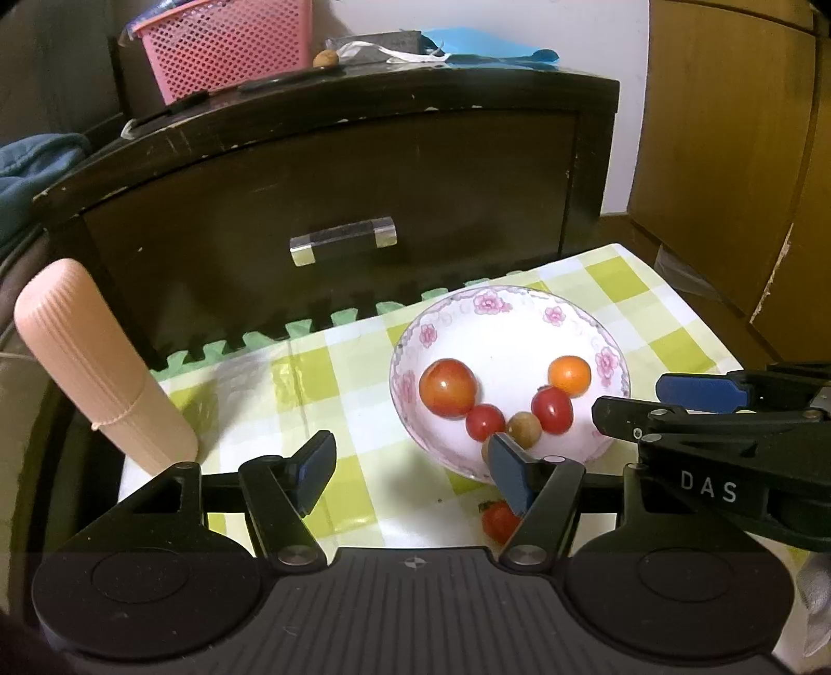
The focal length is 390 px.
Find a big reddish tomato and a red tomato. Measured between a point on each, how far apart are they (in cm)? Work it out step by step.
Big reddish tomato: at (448, 388), depth ≈ 26.3 cm
Red tomato: at (552, 408), depth ≈ 25.8 cm
Gap in the image plane ≈ 7.5 cm
Depth gap = 26.3 - 25.8 = 0.5 cm
Distance = √(gap in the image plane² + depth gap²) = √(7.5² + 0.5²) = 7.5 cm
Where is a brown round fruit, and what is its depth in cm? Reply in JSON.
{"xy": [523, 427], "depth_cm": 25.2}
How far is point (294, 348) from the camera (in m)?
0.35
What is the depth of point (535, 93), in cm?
26.5
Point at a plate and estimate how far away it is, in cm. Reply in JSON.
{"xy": [506, 331], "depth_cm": 33.5}
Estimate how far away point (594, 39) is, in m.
0.54
